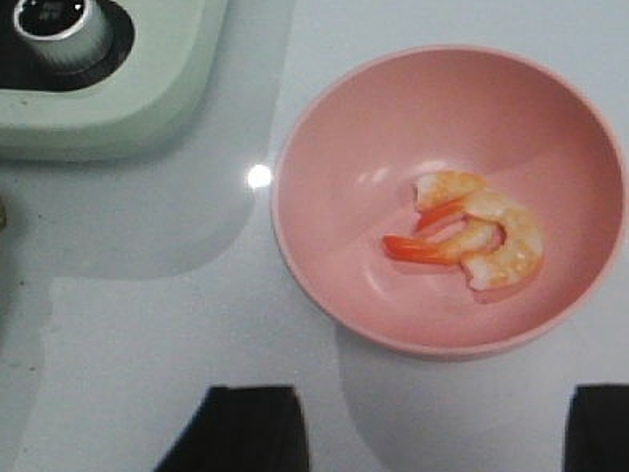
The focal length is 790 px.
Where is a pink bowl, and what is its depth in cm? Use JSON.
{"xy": [466, 108], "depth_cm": 34.1}
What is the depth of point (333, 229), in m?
0.322
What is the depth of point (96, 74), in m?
0.326
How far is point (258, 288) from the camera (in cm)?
35.0
